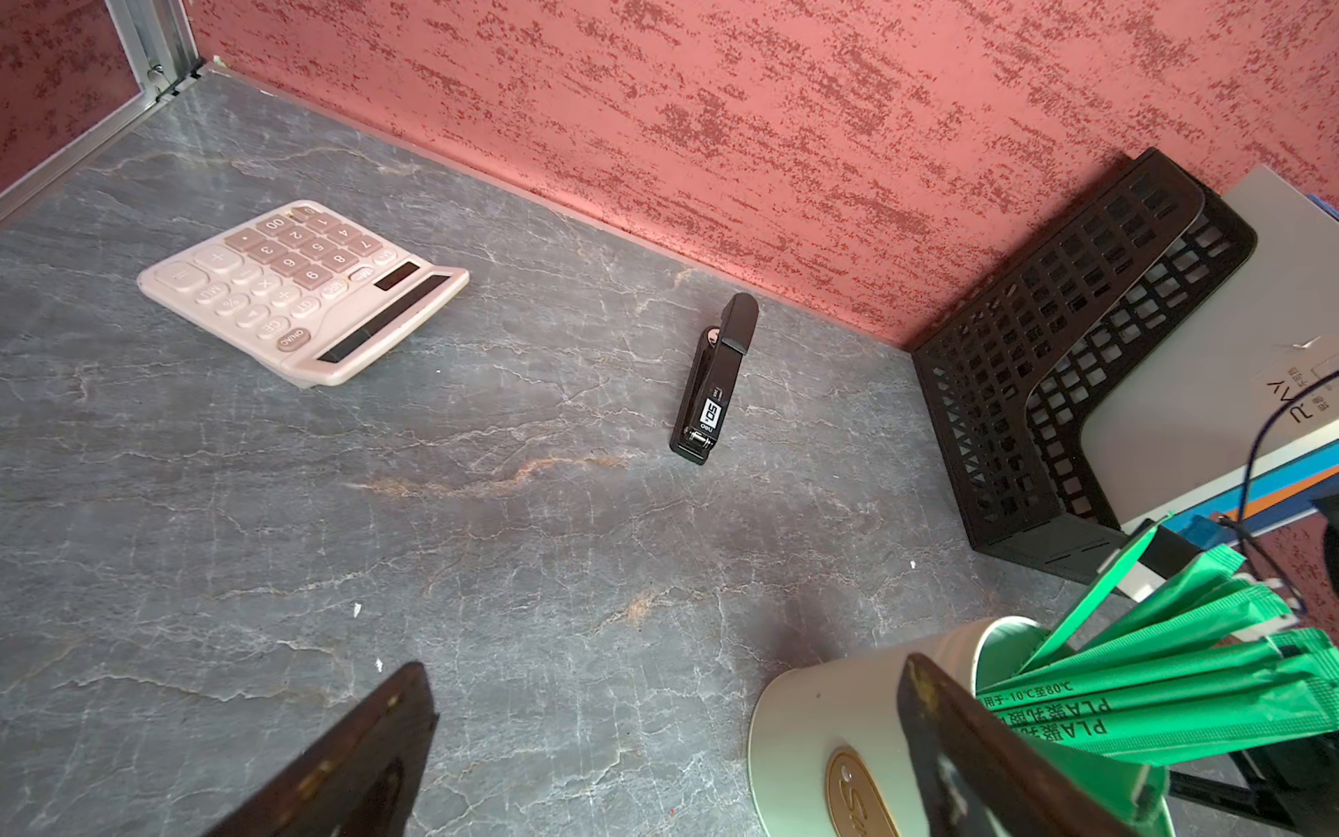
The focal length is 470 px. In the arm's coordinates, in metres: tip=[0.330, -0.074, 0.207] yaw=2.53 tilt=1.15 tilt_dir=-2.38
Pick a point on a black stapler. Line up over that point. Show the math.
Black stapler: at (722, 344)
Spot straight below the gripper: (506, 748)
Gap right in the picture ~ 0.118 m
Gap up in the picture ~ 0.265 m
Picture right, in the arm's axes = (cos(yaw), sin(yaw)) = (cos(2.53), sin(2.53)) = (-0.819, 0.574)
Picture up, in the arm's axes = (-sin(yaw), cos(yaw)) = (-0.574, -0.819)
Move = gap right * picture right + gap up * picture up = 0.118 * (-0.819, 0.574) + 0.265 * (-0.574, -0.819) = (-0.249, -0.149) m
New position = tip + move = (0.330, -0.074) + (-0.249, -0.149) = (0.081, -0.223) m
Length of the move = sqrt((-0.249)**2 + (-0.149)**2) = 0.290 m
Already lined up (within 0.02 m)? 0.290 >= 0.02, so no
